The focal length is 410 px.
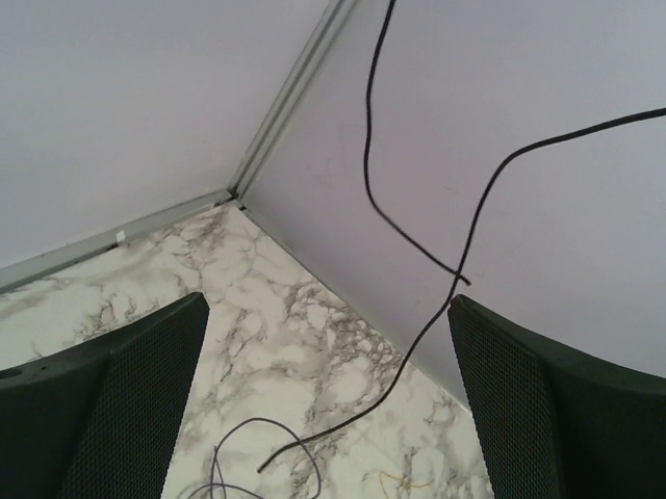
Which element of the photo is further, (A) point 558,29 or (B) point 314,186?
(B) point 314,186

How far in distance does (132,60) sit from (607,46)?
1.922 feet

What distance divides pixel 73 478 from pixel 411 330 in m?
0.77

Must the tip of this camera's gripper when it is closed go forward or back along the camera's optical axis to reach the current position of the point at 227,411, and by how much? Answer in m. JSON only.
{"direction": "forward", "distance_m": 0.321}

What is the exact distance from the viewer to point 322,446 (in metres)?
0.51

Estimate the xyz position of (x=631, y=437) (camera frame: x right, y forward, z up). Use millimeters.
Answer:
(44, 60, -28)

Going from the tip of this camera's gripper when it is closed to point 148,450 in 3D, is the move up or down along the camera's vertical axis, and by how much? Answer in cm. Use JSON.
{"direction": "down", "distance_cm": 3.3}

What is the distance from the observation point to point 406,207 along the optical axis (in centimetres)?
72.0

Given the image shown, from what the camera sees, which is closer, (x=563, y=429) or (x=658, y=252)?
(x=563, y=429)

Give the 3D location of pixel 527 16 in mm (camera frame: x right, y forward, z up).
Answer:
(269, 558, 325)

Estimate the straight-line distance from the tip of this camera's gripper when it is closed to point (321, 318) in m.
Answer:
0.54

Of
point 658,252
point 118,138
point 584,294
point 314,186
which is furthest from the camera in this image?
point 314,186

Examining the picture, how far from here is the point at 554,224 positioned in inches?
25.04

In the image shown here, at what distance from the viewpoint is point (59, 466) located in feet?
0.23

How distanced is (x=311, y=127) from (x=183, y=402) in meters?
0.67

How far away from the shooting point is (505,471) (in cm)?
10.3

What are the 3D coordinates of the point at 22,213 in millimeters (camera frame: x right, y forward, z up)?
(-331, 429, 40)

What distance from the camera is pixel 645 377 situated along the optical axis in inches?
2.99

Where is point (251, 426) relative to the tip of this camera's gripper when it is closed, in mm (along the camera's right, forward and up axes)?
(-89, 324, -188)

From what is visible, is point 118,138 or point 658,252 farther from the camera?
point 658,252

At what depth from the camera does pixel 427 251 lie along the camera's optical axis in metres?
0.73

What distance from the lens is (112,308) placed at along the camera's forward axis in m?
0.48

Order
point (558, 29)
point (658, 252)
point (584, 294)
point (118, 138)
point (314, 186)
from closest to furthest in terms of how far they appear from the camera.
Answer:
point (118, 138) → point (558, 29) → point (658, 252) → point (584, 294) → point (314, 186)

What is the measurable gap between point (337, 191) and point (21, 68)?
509 millimetres

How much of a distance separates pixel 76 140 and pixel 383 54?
45.9cm

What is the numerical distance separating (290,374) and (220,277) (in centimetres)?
18.1

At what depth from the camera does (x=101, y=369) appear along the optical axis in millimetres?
83
